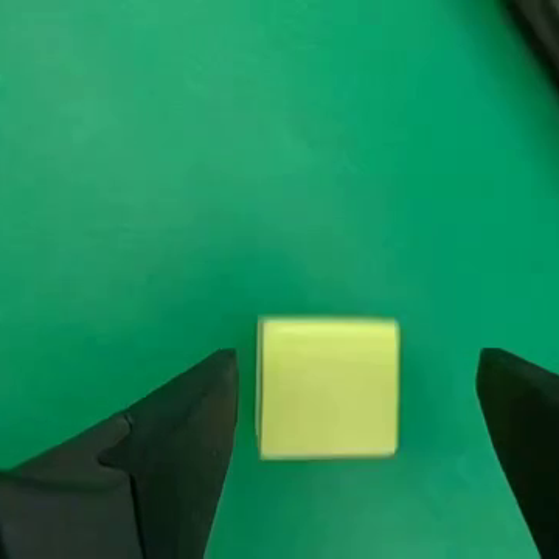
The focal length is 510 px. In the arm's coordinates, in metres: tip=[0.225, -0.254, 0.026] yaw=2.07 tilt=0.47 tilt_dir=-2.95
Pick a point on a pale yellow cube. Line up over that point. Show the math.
Pale yellow cube: pixel (328, 387)
Spot straight below the gripper: (360, 369)
Offset right in the image: about -0.006 m
Offset up in the image: about -0.003 m
Image right, in the arm's axes = (cos(yaw), sin(yaw)) = (cos(2.07), sin(2.07)) = (-0.479, 0.878)
Image up, in the arm's axes = (-sin(yaw), cos(yaw)) = (-0.878, -0.479)
Move = offset right * image right + offset up * image up = -0.006 * (-0.479, 0.878) + (-0.003) * (-0.878, -0.479) = (0.006, -0.004) m
Goal = tip + move = (0.225, -0.254) + (0.006, -0.004) = (0.231, -0.258) m
Distance to move = sqrt(0.006^2 + (-0.004)^2) = 0.007 m
Lined up before moving (within 0.02 m)? 0.007 < 0.02, so yes
